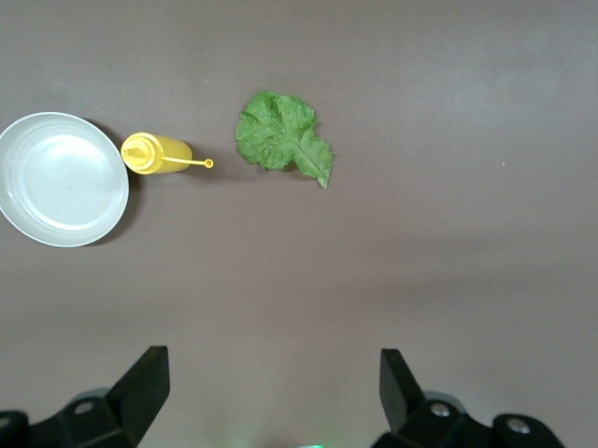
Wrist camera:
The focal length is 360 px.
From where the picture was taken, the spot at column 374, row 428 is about 65.4 cm away.
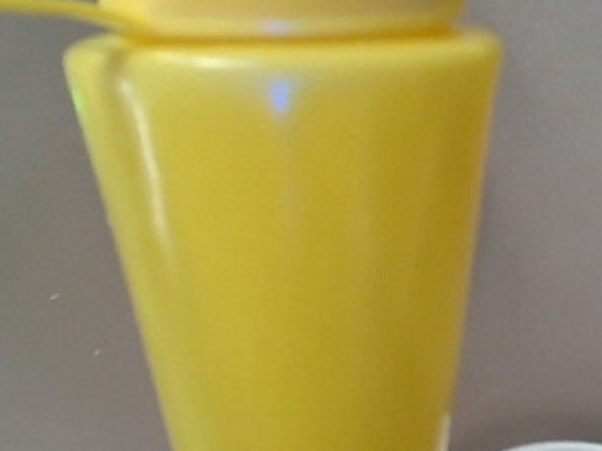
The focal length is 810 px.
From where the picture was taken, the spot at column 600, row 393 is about 35.5 cm away.
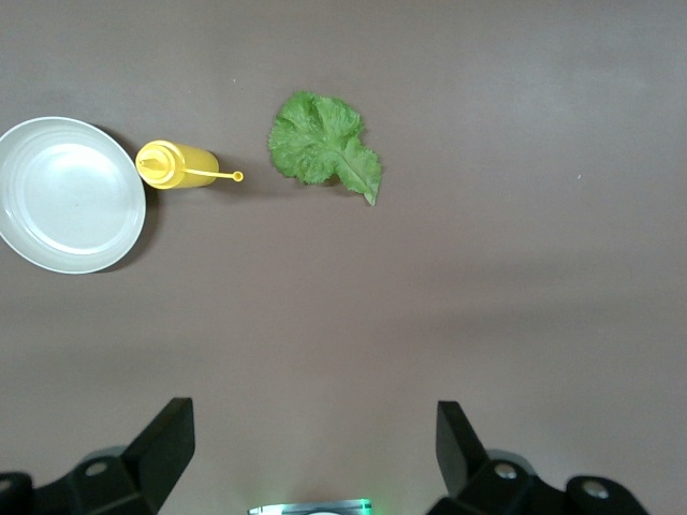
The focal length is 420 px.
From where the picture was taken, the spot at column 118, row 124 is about 53.1 cm away.
